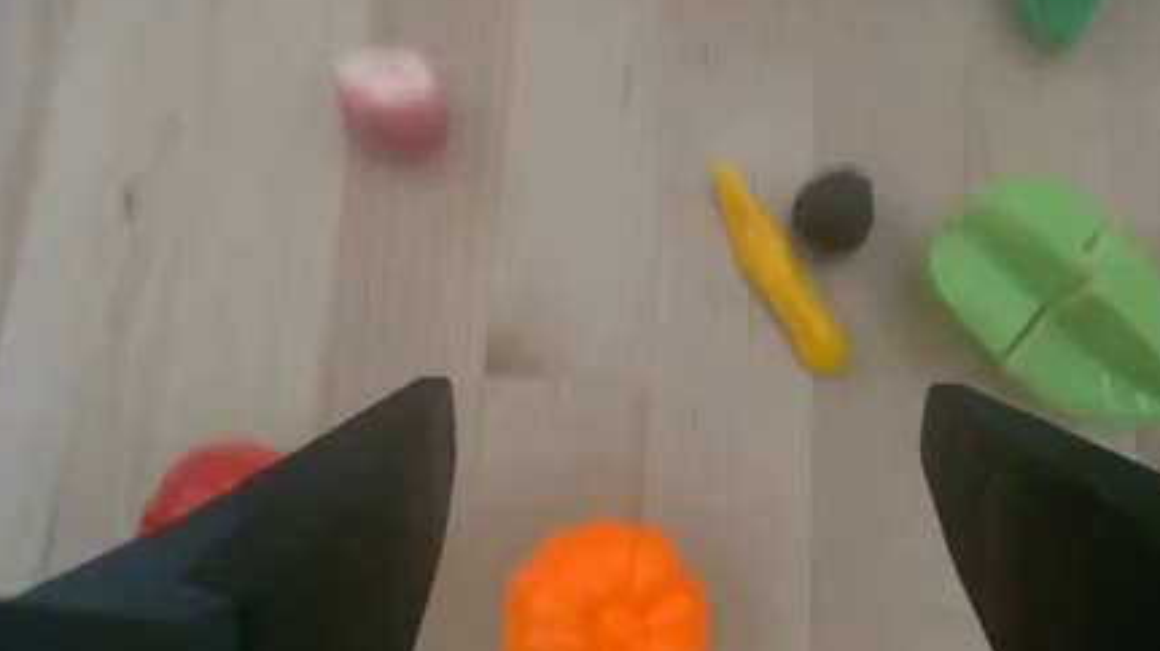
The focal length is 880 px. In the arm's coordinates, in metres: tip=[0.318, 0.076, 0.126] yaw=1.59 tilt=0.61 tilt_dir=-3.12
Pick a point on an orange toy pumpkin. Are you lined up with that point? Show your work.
Orange toy pumpkin: pixel (604, 598)
Spot straight below the gripper: (654, 475)
Error right in the picture ≈ -0.014 m
Error up in the picture ≈ -0.030 m
Picture right, in the arm's axes = (cos(yaw), sin(yaw)) = (cos(1.59), sin(1.59)) = (-0.019, 1.000)
Picture up, in the arm's axes = (-sin(yaw), cos(yaw)) = (-1.000, -0.019)
Move = error right × picture right + error up × picture up = -0.014 × (-0.019, 1.000) + (-0.030) × (-1.000, -0.019) = (0.030, -0.013) m
Target = tip + move = (0.318, 0.076) + (0.030, -0.013) = (0.348, 0.063) m
Distance to move = √(0.030² + (-0.013)²) = 0.033 m
Lined up (within 0.02 m)? 0.033 ≥ 0.02, so no
